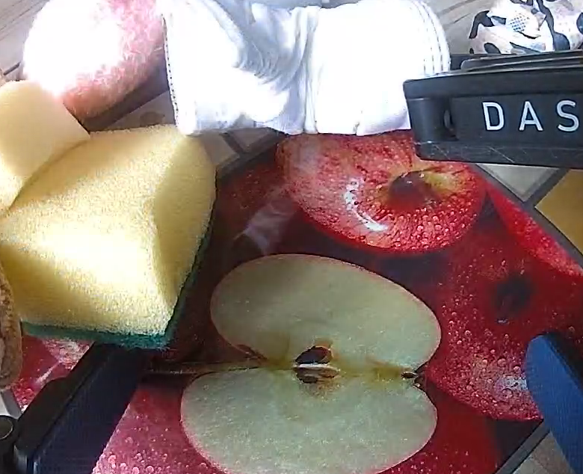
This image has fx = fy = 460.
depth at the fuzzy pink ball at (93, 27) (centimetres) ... 12.9
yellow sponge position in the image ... (93, 235)
